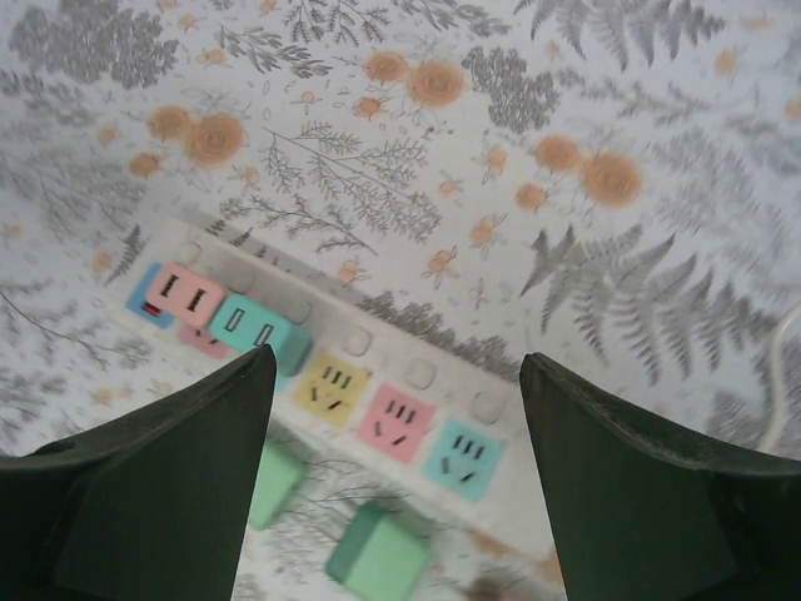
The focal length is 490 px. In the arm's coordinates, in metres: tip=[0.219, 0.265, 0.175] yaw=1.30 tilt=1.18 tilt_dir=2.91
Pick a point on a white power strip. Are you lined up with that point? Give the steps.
White power strip: at (443, 432)
Going straight down, the gripper lands at: (418, 405)
Offset right in the picture: about 0.013 m
Offset up in the picture: about -0.015 m
Picture right, in the arm's axes = (cos(yaw), sin(yaw)) = (cos(1.30), sin(1.30)) = (0.267, 0.964)
Picture up, in the arm's axes = (-sin(yaw), cos(yaw)) = (-0.964, 0.267)
Move = offset right * picture right + offset up * picture up = 0.013 * (0.267, 0.964) + (-0.015) * (-0.964, 0.267) = (0.018, 0.009) m
New position = tip + move = (0.219, 0.265) + (0.018, 0.009) = (0.237, 0.274) m
Distance to move = sqrt(0.018^2 + 0.009^2) = 0.02012 m
Lined up (within 0.02 m)? 0.02012 >= 0.02, so no
